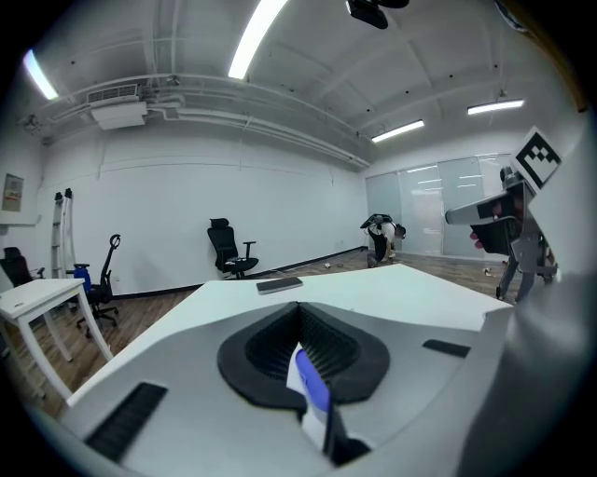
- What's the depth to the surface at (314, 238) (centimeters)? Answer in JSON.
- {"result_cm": 339.6}
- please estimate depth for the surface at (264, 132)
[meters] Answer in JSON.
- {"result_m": 2.165}
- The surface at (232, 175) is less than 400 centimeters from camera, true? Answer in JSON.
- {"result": true}
